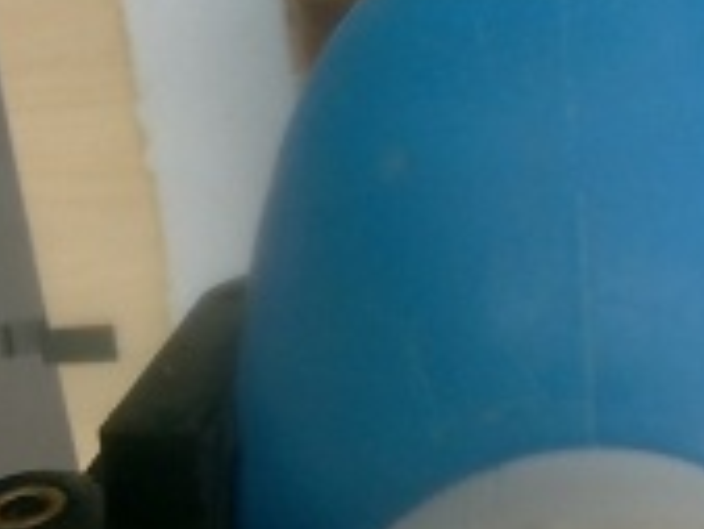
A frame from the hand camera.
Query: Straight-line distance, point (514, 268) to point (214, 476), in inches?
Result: 1.2 in
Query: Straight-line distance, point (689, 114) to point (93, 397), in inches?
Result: 20.2 in
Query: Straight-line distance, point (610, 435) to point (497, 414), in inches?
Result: 0.3 in
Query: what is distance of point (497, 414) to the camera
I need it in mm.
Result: 66 mm
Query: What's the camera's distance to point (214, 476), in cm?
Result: 7.6 cm
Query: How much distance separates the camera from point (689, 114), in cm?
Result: 7.1 cm
